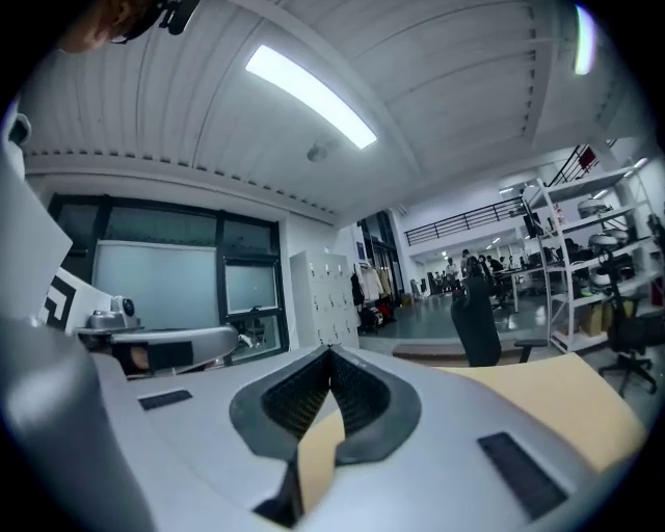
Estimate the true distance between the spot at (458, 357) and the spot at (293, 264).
8.1 ft
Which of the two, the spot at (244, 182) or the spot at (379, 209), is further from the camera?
the spot at (379, 209)
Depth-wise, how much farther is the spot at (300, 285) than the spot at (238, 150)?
2.4 ft
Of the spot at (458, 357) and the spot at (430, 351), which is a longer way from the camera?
the spot at (430, 351)
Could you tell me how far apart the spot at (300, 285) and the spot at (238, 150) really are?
5.8 ft
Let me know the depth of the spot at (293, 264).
7.1 ft
